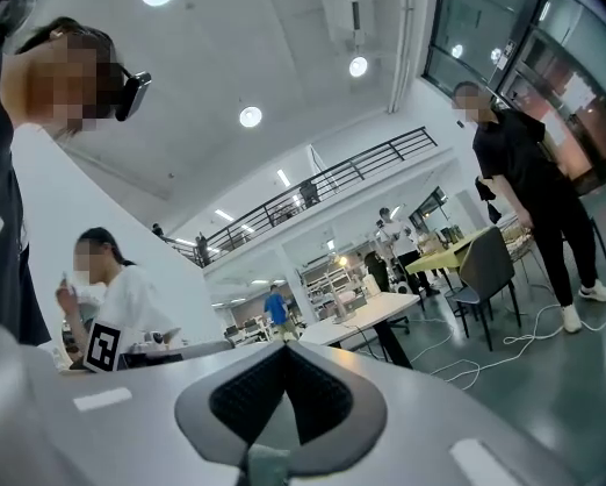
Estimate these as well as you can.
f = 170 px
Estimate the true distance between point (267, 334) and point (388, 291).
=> 5.91 m
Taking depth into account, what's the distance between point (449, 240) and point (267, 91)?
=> 4.95 m
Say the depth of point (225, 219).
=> 6.65 m
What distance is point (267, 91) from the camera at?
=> 3.65 m
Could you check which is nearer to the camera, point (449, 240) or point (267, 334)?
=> point (449, 240)
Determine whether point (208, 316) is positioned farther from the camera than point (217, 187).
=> nope
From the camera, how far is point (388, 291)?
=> 2.14 m
